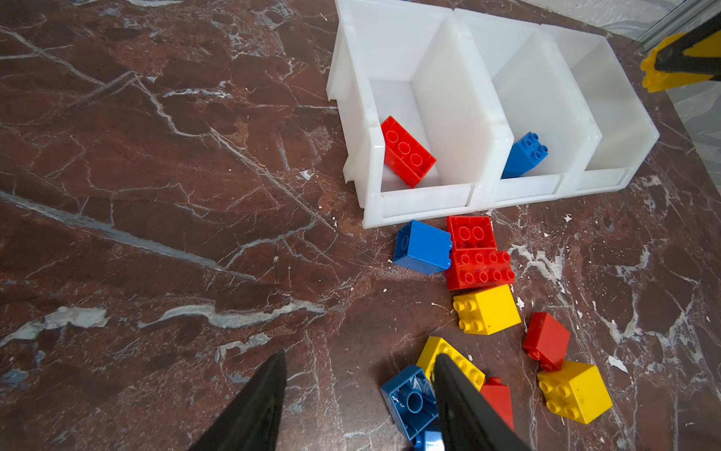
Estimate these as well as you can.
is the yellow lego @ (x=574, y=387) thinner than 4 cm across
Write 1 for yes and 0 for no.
0
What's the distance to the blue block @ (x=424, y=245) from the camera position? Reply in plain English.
Maybe 21.8 cm.
